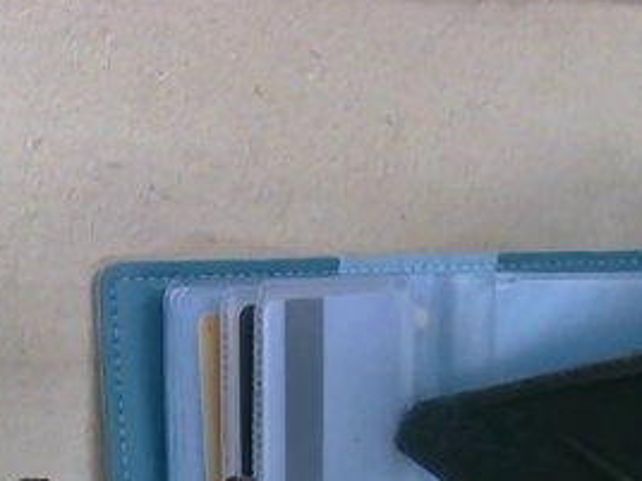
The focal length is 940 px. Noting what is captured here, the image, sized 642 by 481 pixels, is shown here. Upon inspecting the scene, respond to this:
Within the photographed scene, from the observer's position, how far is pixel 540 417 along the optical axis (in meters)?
0.196

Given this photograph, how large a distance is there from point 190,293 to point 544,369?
0.310 feet

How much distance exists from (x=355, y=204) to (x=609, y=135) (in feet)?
0.276

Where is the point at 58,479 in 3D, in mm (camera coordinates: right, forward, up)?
(-54, 183, -49)

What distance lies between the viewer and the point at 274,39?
211mm

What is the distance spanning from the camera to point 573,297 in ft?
0.771

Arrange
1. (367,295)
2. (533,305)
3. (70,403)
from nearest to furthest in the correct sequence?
(70,403)
(367,295)
(533,305)

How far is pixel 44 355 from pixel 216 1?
0.084m

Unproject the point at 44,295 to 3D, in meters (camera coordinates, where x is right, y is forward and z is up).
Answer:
(-0.055, 0.182, -0.011)

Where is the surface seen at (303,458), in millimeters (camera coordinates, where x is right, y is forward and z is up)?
(-4, 199, -47)

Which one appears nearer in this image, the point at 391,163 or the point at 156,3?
the point at 156,3

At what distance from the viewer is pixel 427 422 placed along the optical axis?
8.36 inches

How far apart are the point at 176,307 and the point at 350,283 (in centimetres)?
4.2

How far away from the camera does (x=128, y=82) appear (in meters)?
0.192

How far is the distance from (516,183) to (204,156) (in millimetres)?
88

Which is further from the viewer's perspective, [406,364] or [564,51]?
[564,51]

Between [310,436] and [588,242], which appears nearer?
[310,436]

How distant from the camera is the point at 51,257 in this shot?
18.3 cm

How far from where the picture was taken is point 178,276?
195 millimetres

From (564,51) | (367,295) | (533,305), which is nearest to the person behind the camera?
(367,295)

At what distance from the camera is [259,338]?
190 mm

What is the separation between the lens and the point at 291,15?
214 millimetres

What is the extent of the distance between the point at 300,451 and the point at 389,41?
9.8 centimetres
